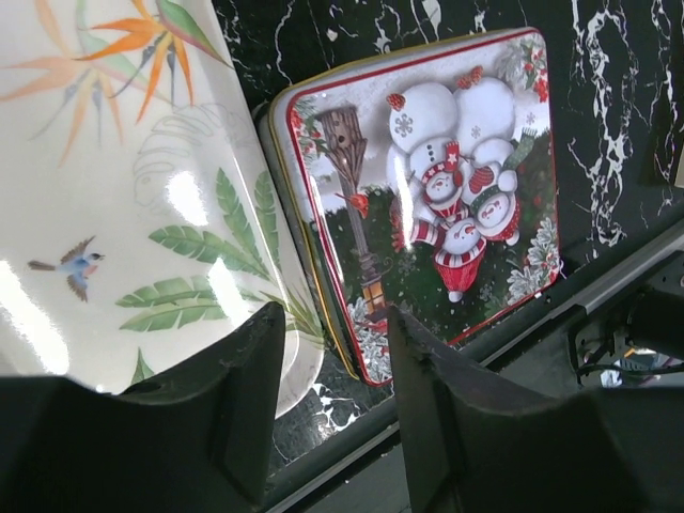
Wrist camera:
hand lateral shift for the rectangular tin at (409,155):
Right: 4 cm.
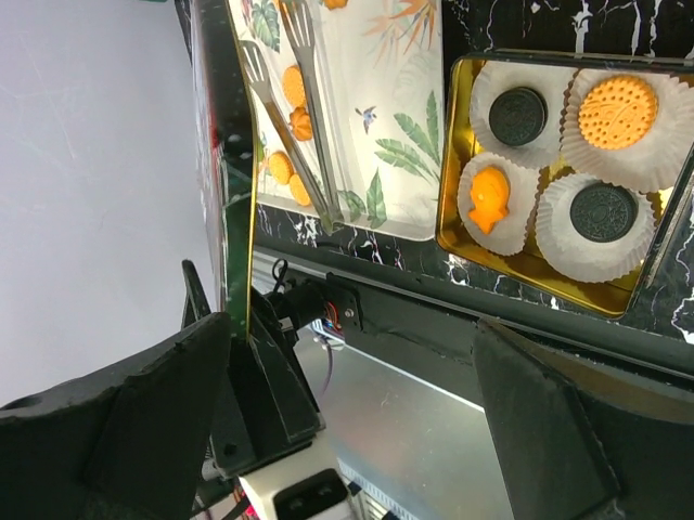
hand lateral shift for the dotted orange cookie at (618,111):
Right: 19 cm.
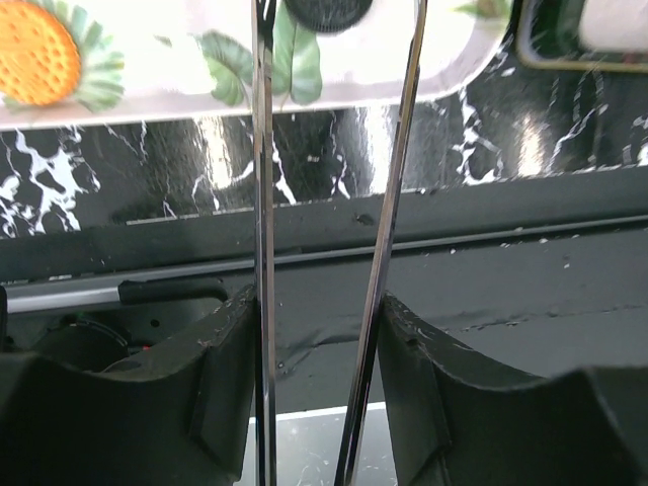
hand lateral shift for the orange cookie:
Left: 14 cm.
